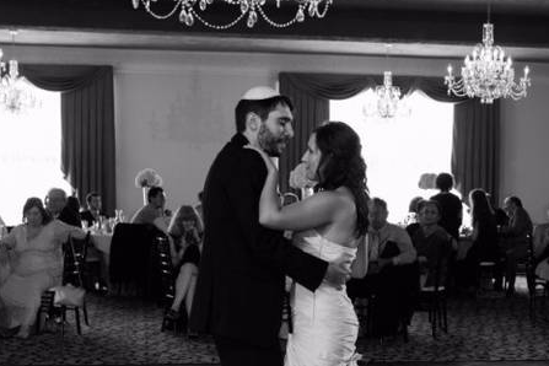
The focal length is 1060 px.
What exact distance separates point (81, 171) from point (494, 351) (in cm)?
889

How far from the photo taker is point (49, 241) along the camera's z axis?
356 inches

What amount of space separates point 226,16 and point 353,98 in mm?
5530

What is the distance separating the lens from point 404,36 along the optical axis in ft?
39.8

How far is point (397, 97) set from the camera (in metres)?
15.4

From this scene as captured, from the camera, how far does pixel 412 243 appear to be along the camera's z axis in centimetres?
908

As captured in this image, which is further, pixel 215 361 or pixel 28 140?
pixel 28 140

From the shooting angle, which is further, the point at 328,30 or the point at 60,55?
the point at 60,55

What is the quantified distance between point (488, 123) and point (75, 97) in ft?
20.9

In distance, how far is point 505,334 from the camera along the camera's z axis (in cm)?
933

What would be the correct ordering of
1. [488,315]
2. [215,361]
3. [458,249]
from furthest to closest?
[458,249] → [488,315] → [215,361]

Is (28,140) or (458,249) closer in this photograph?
(458,249)

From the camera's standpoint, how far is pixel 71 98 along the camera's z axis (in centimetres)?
1587

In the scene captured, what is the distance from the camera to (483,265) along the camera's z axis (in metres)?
12.7

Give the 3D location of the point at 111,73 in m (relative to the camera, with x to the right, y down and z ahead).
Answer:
(-2.40, -1.62, 15.88)

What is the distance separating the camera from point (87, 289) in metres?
12.9

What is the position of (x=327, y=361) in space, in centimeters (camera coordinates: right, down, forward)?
(18, 61, 360)

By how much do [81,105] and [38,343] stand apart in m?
7.62

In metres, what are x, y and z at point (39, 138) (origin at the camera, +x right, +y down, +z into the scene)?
(-3.48, -0.66, 16.01)

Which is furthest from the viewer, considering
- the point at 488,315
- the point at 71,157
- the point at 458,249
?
the point at 71,157

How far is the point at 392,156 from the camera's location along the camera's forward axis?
1670cm

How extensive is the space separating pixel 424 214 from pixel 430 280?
76 cm

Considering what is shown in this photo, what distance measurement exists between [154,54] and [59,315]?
7.29 metres
